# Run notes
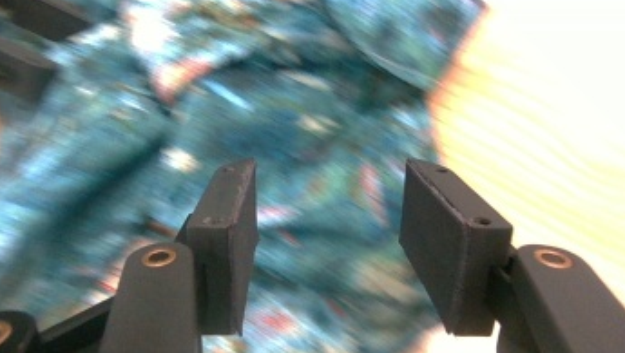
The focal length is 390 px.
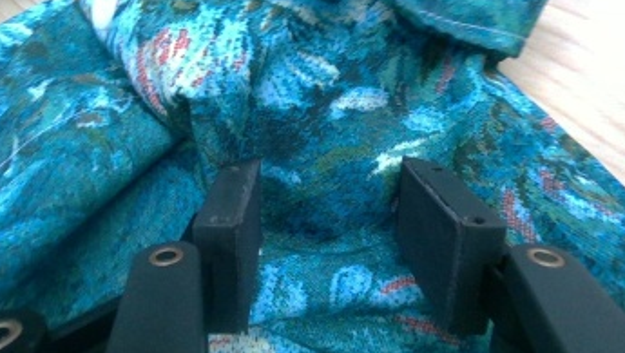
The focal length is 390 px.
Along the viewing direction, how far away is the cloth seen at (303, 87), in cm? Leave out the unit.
9.9
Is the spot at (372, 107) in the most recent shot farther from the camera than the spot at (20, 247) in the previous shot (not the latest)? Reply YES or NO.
NO
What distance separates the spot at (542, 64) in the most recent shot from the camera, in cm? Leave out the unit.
13.7
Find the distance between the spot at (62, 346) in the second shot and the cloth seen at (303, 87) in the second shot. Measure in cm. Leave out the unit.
7.3
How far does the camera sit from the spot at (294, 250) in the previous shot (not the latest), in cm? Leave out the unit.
14.3
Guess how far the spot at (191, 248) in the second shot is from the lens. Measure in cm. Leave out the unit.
6.9
